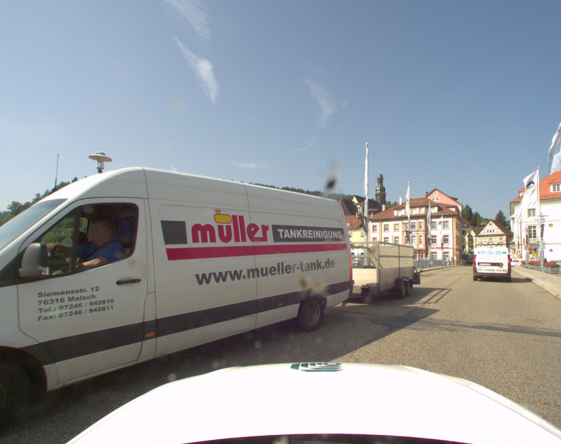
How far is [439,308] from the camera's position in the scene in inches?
293

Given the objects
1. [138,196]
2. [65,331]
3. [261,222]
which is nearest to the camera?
[65,331]

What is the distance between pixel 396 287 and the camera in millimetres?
9417

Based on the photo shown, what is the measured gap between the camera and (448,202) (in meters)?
70.5

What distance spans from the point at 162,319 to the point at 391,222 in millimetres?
71306

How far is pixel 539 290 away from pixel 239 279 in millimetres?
12318

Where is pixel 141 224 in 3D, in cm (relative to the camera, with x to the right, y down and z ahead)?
(-170, 4, 404)

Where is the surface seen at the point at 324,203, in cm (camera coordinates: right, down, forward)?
(96, -39, 657)

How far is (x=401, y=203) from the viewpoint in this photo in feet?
242

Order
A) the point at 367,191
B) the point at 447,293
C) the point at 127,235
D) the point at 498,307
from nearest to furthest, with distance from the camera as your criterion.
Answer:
the point at 127,235, the point at 498,307, the point at 447,293, the point at 367,191

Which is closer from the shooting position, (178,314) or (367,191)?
(178,314)

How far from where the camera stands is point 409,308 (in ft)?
25.1

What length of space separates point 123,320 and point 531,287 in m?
14.7

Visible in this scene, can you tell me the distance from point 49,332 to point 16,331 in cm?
23

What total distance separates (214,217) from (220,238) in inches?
11.9

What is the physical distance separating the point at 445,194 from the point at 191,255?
78.6 meters

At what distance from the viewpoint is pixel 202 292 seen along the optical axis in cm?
413

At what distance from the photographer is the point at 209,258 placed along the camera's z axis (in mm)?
4283

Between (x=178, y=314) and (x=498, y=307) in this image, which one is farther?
(x=498, y=307)

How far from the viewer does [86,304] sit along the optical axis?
3.24 metres

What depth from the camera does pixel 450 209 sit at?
6275cm

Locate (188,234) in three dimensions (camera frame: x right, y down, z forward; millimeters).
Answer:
(-1153, 168, 4086)

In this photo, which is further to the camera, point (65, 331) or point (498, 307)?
point (498, 307)
